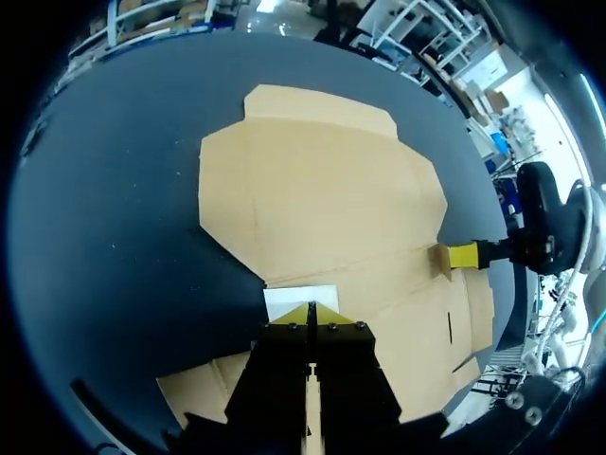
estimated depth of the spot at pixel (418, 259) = 18 cm
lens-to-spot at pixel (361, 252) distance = 15 cm
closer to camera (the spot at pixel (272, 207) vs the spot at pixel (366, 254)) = the spot at pixel (272, 207)
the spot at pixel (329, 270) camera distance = 14 cm
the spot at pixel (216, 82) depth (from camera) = 15 cm
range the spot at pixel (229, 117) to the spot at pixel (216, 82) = 6 cm
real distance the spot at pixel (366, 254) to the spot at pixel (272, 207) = 8 cm
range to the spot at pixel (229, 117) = 14 cm
